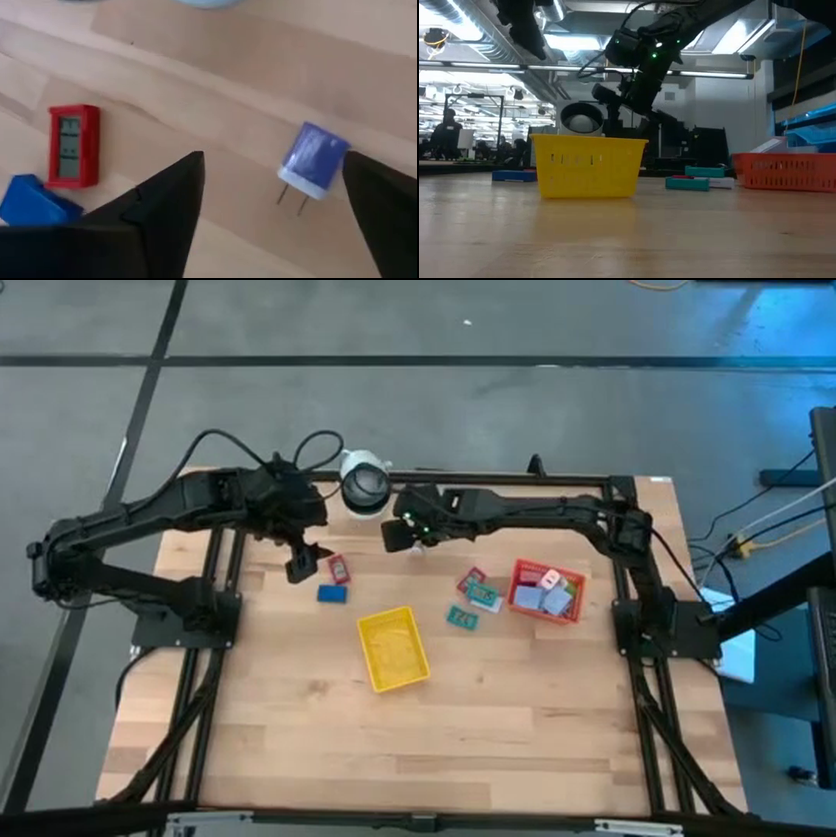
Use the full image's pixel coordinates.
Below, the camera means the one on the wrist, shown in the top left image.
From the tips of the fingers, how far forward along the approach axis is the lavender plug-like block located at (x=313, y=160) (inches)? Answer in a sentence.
The approach depth from the fingertips to the lavender plug-like block located at (x=313, y=160) is about 1.6in.
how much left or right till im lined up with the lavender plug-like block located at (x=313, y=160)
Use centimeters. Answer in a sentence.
To be in line with the lavender plug-like block located at (x=313, y=160), the fingertips should slide 2.3cm to the right.
